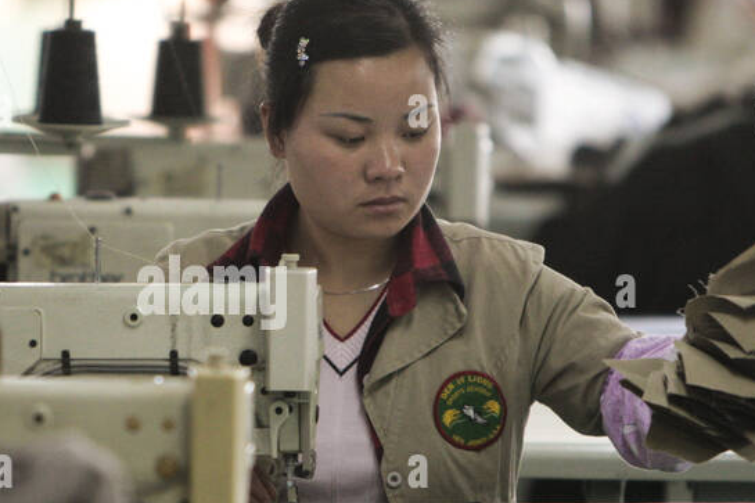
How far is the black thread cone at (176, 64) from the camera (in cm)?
475.0
